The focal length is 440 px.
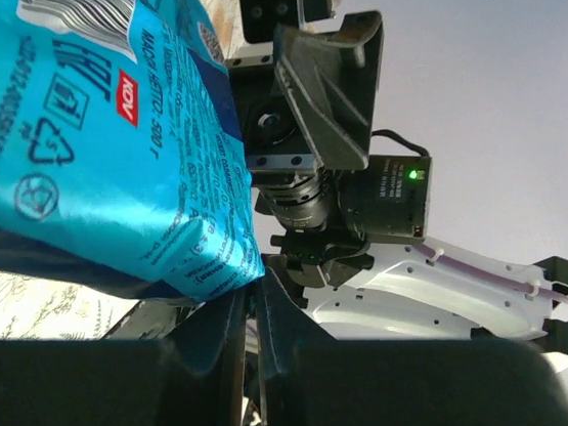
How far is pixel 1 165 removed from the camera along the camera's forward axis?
5.7 centimetres

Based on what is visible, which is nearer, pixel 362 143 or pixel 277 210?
pixel 362 143

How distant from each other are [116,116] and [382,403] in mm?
66

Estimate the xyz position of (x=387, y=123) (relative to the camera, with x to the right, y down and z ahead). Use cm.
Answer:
(18.7, -16.2, 81.0)

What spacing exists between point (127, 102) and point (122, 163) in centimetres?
1.4

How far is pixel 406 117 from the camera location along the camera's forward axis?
31.63 inches

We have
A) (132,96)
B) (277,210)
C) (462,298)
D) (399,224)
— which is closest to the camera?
(132,96)

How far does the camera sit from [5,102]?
60 mm

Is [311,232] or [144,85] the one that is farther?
[311,232]

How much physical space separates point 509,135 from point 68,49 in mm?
849

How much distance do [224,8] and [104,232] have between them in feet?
1.254

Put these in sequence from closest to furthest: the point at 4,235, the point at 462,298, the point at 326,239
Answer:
the point at 4,235
the point at 326,239
the point at 462,298

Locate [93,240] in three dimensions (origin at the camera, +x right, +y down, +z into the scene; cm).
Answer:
(-3.1, 0.4, 7.0)

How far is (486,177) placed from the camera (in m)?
0.818

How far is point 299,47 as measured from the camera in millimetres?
164

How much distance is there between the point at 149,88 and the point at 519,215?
2.865 feet

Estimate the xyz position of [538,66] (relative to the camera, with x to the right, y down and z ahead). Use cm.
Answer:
(42.9, -24.7, 76.0)

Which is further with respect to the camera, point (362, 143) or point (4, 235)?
point (362, 143)

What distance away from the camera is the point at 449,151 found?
81.0cm

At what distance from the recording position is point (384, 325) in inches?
19.83

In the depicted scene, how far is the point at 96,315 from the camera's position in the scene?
286 millimetres

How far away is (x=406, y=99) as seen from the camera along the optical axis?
0.795 metres

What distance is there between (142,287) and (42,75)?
0.044 metres
